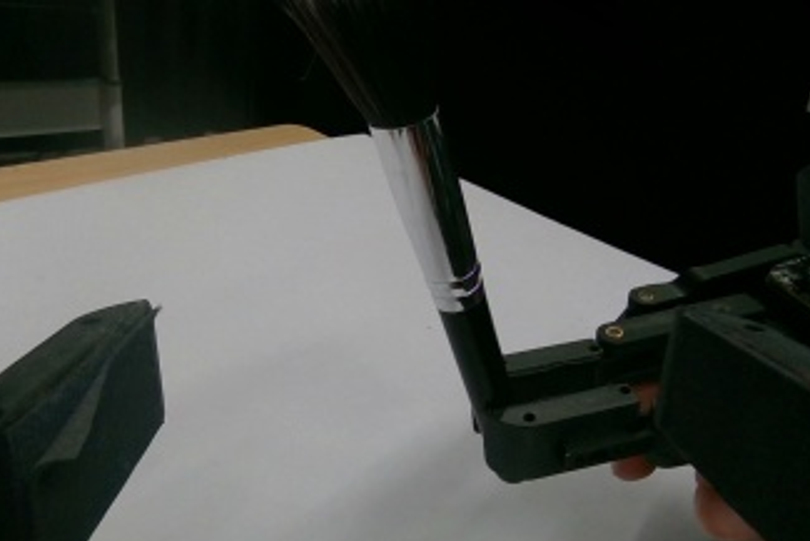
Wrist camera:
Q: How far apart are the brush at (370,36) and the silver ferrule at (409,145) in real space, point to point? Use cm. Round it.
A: My estimate is 2 cm.
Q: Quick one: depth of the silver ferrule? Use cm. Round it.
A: That's 10 cm.
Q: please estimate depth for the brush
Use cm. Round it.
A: Roughly 9 cm from the viewpoint.
